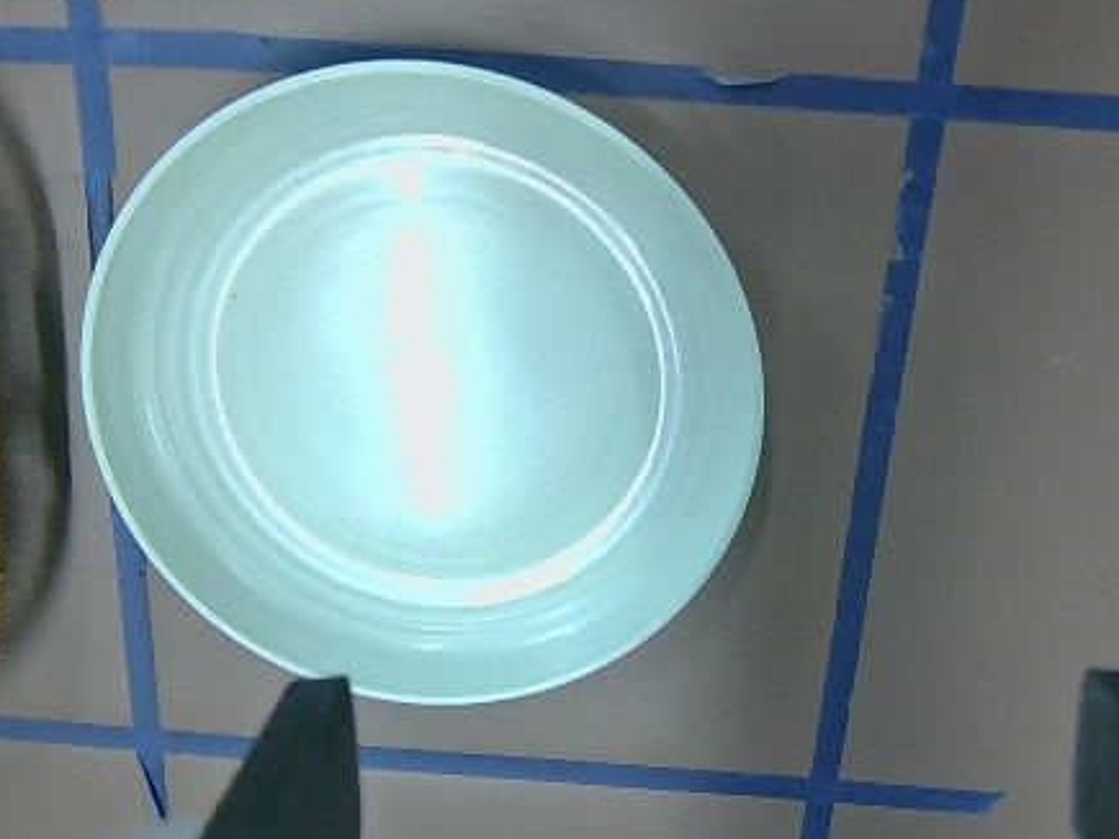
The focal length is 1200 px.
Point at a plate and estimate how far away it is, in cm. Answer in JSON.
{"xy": [420, 361], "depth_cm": 36.3}
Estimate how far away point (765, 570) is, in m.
0.391
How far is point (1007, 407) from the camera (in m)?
0.368
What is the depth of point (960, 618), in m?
0.395
